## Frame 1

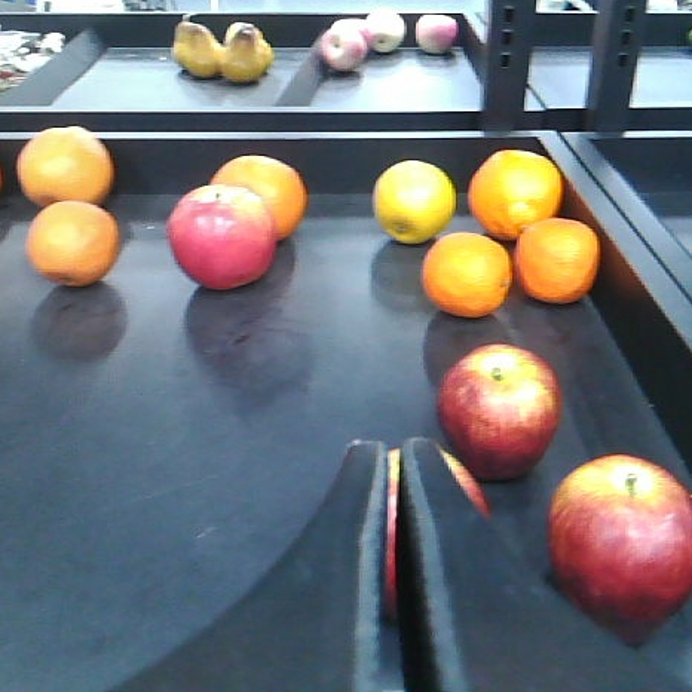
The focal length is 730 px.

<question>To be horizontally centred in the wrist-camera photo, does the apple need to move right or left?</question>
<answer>Left.</answer>
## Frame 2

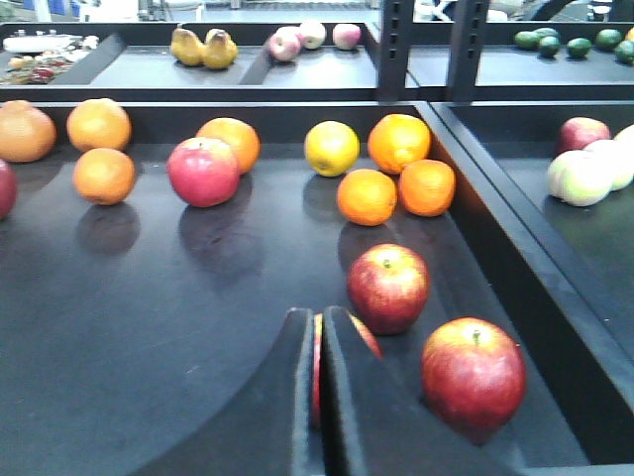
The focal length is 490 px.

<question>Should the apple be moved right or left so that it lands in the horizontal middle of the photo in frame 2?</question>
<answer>Left.</answer>
